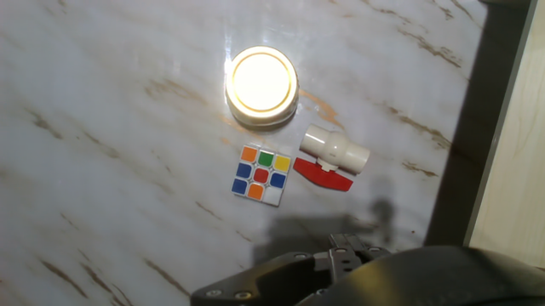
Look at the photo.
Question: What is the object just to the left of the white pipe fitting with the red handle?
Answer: A puzzle cube

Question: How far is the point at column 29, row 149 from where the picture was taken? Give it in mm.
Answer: 462 mm

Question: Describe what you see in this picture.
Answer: A round container with a shiny lid, a colourful puzzle cube and a white valve with a red handle sit on a marble-patterned surface, with part of a dark gripper at the bottom.

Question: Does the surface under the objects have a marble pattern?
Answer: Yes, it does

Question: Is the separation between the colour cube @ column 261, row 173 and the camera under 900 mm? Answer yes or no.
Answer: Yes

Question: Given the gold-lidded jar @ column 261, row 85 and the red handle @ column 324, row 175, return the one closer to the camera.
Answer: The gold-lidded jar

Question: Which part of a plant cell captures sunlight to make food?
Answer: The chloroplast

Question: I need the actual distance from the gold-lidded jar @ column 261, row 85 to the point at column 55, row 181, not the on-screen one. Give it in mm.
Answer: 283 mm

